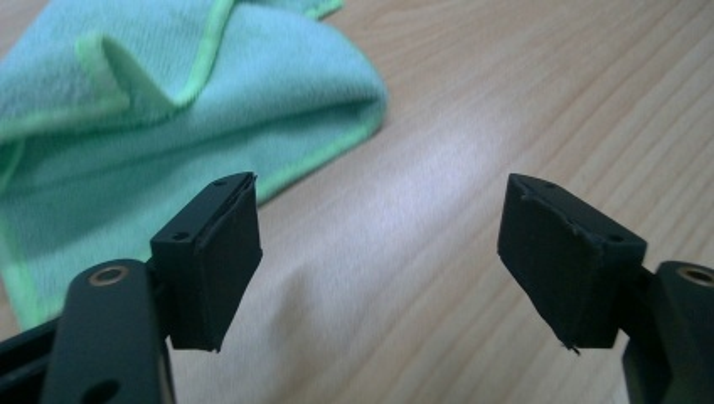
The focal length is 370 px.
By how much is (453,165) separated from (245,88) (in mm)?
92

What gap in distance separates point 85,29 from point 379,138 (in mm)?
128

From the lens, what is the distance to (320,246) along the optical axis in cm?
14.2

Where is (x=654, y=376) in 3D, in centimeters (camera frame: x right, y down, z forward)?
(5.1, 3.0, 6.2)

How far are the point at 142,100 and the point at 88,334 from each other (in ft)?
0.306

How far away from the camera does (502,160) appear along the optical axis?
0.159m

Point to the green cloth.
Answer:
(143, 110)

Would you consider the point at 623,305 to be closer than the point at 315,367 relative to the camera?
Yes

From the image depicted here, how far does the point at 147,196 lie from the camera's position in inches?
5.86

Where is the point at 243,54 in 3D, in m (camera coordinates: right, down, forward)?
(-0.048, -0.063, 0.155)

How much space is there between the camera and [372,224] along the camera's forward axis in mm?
146

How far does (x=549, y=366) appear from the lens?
12.4 cm

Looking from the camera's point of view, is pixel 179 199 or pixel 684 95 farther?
pixel 684 95

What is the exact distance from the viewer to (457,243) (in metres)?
0.143

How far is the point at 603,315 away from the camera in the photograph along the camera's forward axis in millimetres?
74

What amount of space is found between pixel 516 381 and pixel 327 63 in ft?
0.457

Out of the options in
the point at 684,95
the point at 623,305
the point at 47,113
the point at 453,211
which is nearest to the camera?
the point at 623,305

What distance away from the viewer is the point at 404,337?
128mm
